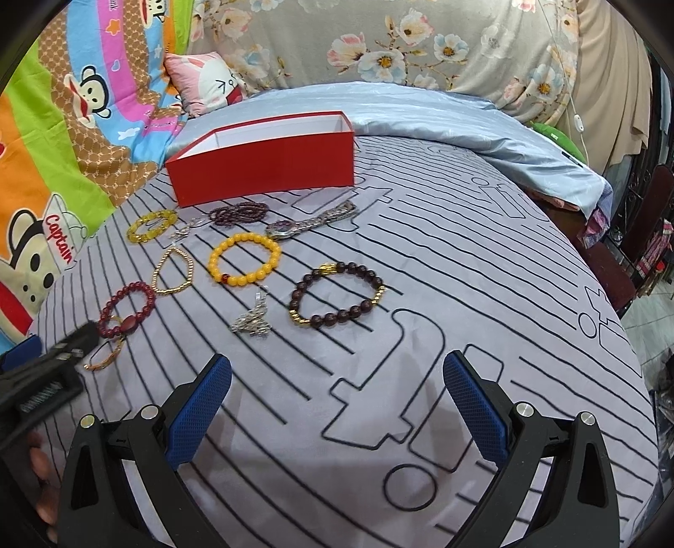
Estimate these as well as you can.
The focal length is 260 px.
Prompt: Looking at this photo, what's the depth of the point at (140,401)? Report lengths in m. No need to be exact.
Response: 0.12

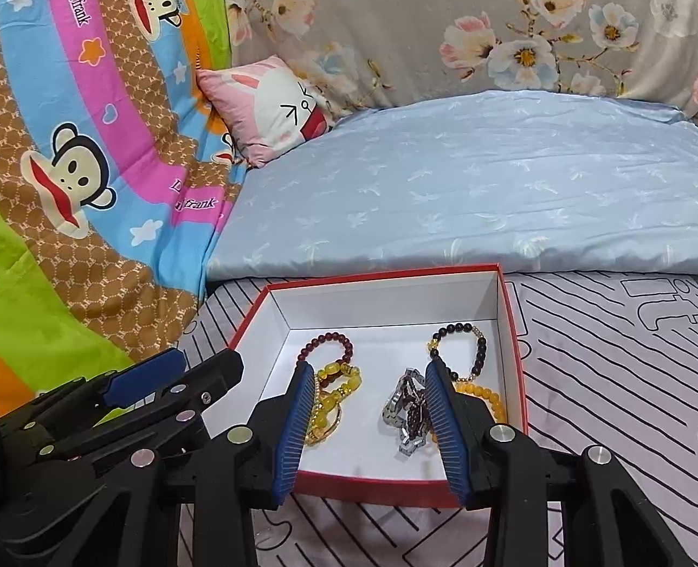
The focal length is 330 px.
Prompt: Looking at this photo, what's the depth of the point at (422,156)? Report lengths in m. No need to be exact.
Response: 0.60

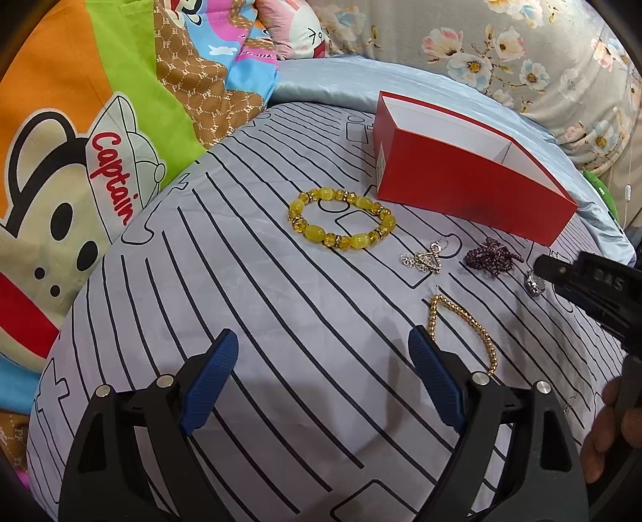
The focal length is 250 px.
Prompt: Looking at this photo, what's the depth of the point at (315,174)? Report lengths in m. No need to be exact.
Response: 0.22

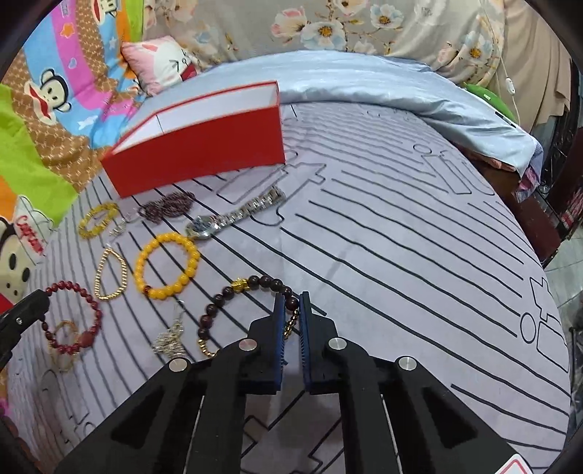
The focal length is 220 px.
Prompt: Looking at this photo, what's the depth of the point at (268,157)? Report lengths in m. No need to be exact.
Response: 0.22

